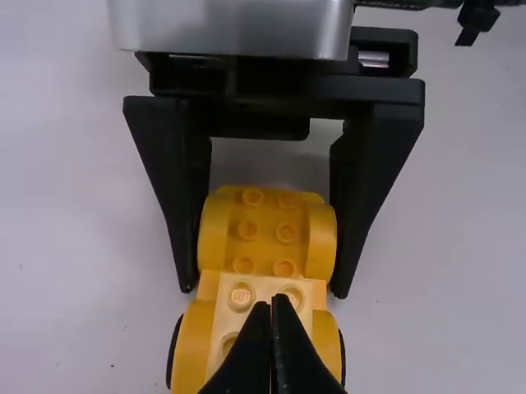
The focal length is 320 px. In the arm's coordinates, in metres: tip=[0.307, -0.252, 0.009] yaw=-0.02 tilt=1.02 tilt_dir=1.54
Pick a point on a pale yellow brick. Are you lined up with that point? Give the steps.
Pale yellow brick: at (267, 287)
Spot straight below the gripper: (269, 341)
Offset right in the picture ≈ -0.001 m
Offset up in the picture ≈ 0.010 m
Picture right, in the arm's axes = (cos(yaw), sin(yaw)) = (cos(-0.02), sin(-0.02)) = (1.000, -0.020)
Picture up, in the arm's axes = (-sin(yaw), cos(yaw)) = (0.020, 1.000)
Move = offset right · picture right + offset up · picture up = -0.001 · (1.000, -0.020) + 0.010 · (0.020, 1.000) = (-0.001, 0.010) m
New position = tip + move = (0.307, -0.252) + (-0.001, 0.010) = (0.306, -0.242) m
Distance to move = √((-0.001)² + 0.010²) = 0.010 m
Lined up (within 0.02 m)? 0.010 < 0.02, so yes
